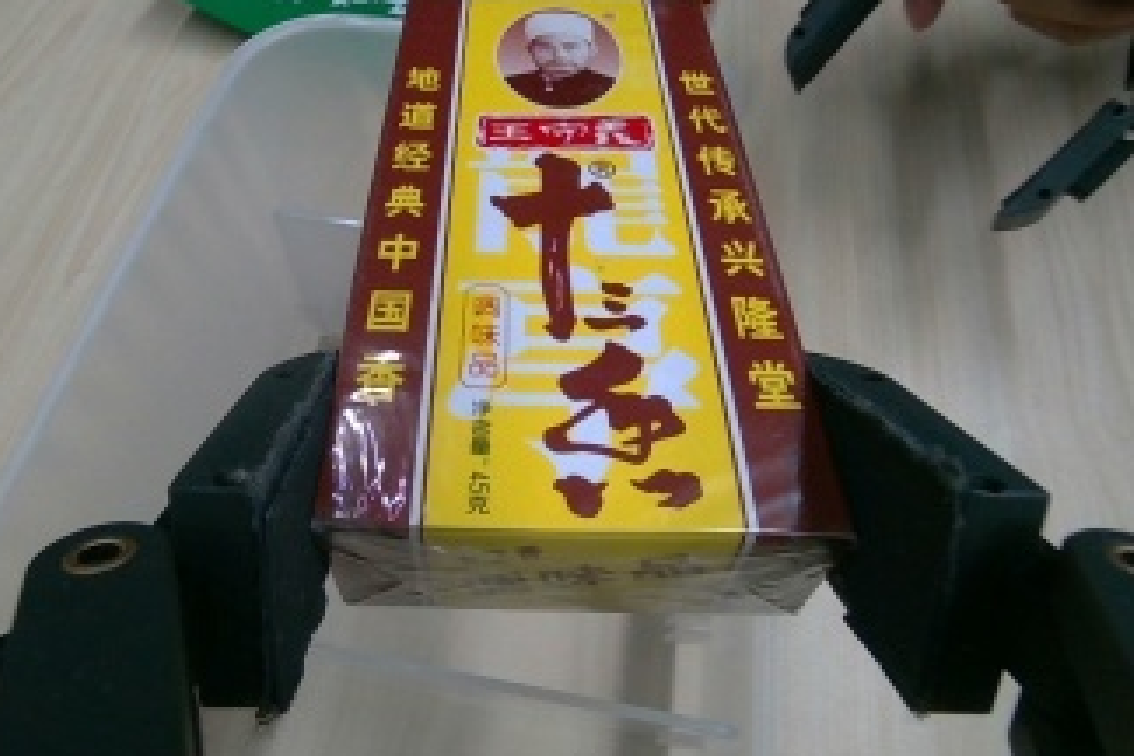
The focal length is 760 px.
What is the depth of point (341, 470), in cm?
7.6
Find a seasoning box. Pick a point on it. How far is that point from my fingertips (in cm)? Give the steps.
Where the fingertips would meet: pixel (565, 407), depth: about 11.4 cm
Seasoning box: pixel (579, 463), depth: about 7.6 cm
Forward = object depth - fingertip depth = 7.6 - 11.4 = -3.8 cm
Right of the fingertips: about -0.2 cm
Down from the fingertips: about 0.3 cm
Total distance = sqrt(forward^2 + right^2 + down^2) = sqrt((-3.8)^2 + (-0.2)^2 + 0.3^2) = 3.8 cm
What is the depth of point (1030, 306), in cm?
25.9
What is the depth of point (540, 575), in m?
0.08
